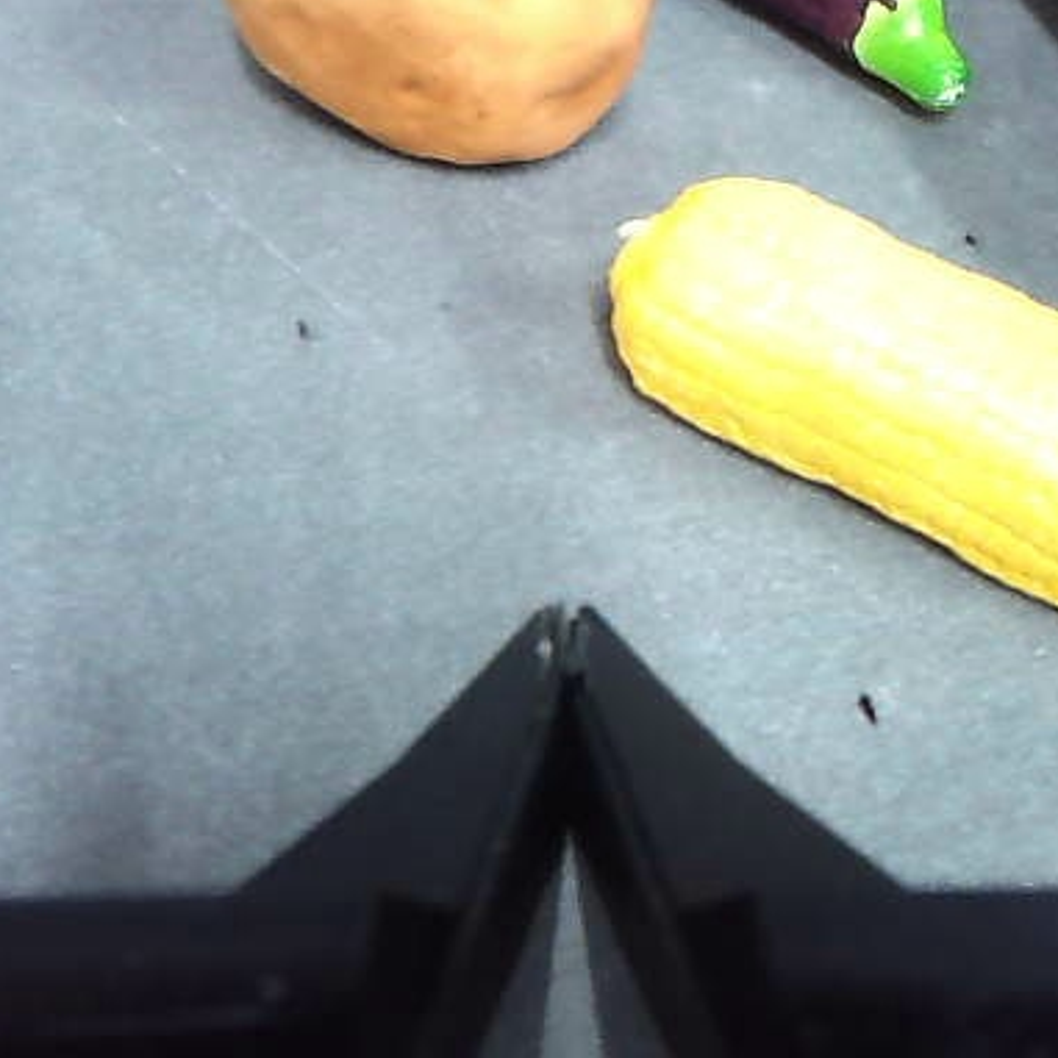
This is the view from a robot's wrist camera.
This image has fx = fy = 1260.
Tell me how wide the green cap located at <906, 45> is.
27 mm
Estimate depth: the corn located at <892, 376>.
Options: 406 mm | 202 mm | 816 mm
202 mm
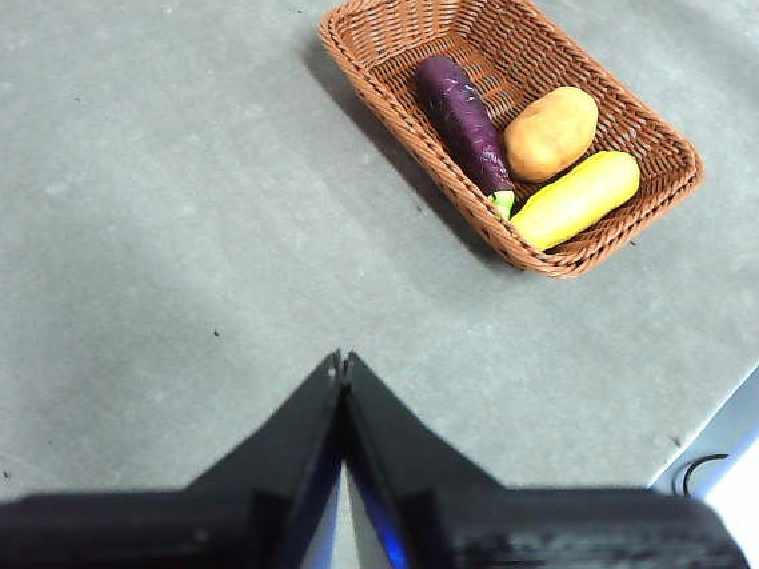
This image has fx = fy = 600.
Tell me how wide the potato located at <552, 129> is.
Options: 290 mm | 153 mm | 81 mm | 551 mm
81 mm
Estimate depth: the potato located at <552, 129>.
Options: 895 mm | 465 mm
465 mm
